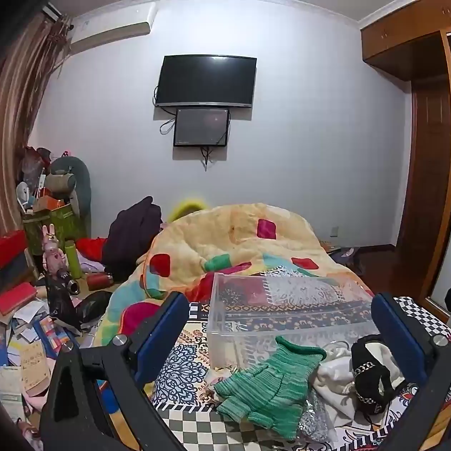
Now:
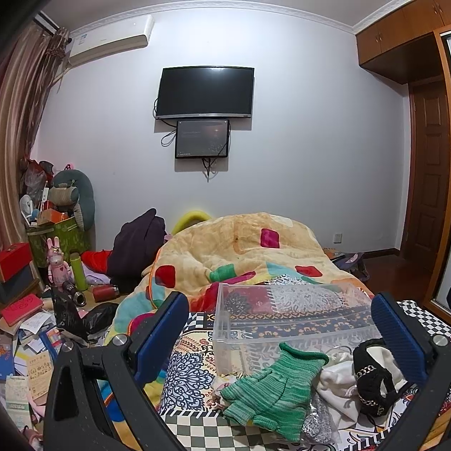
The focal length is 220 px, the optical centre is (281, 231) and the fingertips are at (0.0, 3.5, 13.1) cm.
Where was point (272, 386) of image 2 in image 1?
[268, 382]
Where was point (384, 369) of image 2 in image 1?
[383, 366]
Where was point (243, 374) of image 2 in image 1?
[238, 368]
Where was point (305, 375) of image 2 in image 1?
[302, 371]
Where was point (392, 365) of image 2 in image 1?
[390, 362]
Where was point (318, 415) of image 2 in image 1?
[315, 412]
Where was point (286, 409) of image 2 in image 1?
[282, 405]
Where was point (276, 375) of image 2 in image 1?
[272, 370]
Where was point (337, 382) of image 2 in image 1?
[335, 378]
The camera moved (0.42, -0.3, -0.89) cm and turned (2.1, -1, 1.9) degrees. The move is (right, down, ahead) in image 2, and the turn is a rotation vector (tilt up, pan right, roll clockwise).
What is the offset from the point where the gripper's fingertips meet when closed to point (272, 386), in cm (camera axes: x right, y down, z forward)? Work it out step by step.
Match in image 1: (268, 382)
Lens distortion: too large to triangulate
Estimated depth ≈ 16.7 cm
Right of the camera ≈ -0.8 cm
Down from the camera ≈ 14.5 cm
Offset = (right, down, depth) - fingertips = (-0.8, 14.5, 16.7) - (0.0, 3.5, 13.1) = (-0.8, 11.0, 3.6) cm
Would closing now pinch that exact spot? no
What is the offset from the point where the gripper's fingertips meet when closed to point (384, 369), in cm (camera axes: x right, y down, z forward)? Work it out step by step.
Match in image 1: (383, 366)
Lens distortion: large, but it has little effect on this depth
Corrected for the turn = (383, 366) rotated by (-2.1, 1, -1.9) degrees = (395, 375)
Disparity in x = 395 - 384 = 11 px
Pixels from centre = 395 - 281 = 114 px
Depth = (focal length * move right - pixels from centre * move ahead) / disparity = (220 * 0.42 - 114 * (-0.89)) / 11 = (92.4 - (-101.46)) / 11 = 193.86 / 11 = 17.6 cm
Right of the camera ≈ 10.8 cm
Down from the camera ≈ 14.4 cm
Offset = (right, down, depth) - fingertips = (10.8, 14.4, 17.6) - (0.0, 3.5, 13.1) = (10.8, 10.9, 4.5) cm
Would closing now pinch that exact spot? no
